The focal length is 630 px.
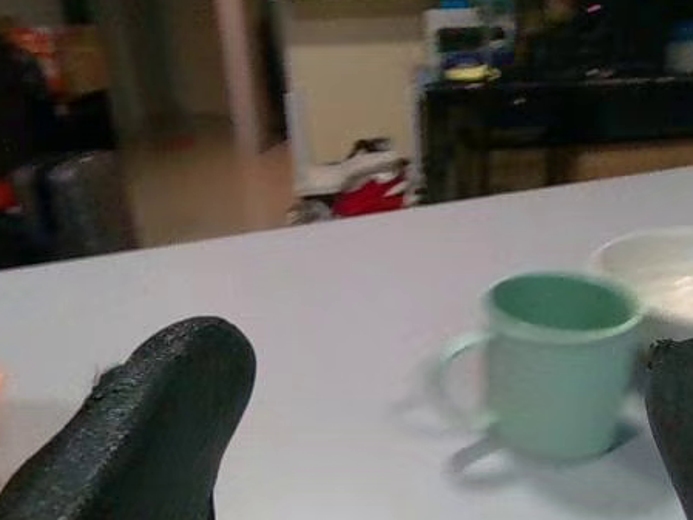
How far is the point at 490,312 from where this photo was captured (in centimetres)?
32.9

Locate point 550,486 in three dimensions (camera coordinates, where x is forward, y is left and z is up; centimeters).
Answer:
(31.3, -10.6, -11.8)

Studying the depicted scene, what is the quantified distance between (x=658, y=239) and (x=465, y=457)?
0.788ft

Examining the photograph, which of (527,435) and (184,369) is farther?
(527,435)

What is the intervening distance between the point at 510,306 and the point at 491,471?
0.317ft

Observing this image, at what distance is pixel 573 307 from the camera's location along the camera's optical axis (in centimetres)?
35.4

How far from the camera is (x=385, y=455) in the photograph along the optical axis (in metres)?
0.347

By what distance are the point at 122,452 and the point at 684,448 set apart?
0.242 feet

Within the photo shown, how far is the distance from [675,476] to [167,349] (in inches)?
2.94

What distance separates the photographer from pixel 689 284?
0.442 meters

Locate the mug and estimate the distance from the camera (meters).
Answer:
(557, 363), 0.306 meters

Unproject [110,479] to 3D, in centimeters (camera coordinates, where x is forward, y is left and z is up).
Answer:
(6.2, 2.3, -2.2)

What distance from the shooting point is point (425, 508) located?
0.307 m

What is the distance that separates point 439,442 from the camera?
354 millimetres

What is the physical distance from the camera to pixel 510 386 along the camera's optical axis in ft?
1.041

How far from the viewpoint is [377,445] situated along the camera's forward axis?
35.6 cm

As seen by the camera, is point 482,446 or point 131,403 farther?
point 482,446
